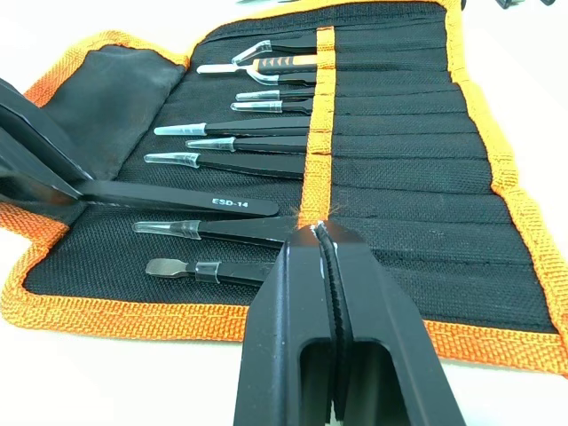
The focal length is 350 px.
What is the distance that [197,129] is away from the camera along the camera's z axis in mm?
172

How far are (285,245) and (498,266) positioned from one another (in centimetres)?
7.1

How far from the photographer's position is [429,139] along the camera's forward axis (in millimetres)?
147

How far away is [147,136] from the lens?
0.178 m

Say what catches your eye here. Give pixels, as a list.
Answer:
- orange trim band [319,133]

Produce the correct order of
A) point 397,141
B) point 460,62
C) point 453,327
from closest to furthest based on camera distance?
point 453,327, point 397,141, point 460,62

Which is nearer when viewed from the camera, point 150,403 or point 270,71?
point 150,403

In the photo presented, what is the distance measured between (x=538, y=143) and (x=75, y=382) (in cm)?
19.7

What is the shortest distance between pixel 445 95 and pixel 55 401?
198 millimetres

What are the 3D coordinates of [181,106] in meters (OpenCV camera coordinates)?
(-0.058, -0.058, 0.195)

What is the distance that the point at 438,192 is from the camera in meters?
0.130

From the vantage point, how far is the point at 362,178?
5.37 inches

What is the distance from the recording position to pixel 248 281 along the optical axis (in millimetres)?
110

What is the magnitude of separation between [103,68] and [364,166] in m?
0.149

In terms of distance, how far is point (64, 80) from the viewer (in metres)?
0.173

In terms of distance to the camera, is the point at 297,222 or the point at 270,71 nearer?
the point at 297,222

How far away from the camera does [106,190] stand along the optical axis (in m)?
0.137

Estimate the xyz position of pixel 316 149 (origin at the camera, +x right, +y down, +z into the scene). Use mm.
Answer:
(14, -26, 150)
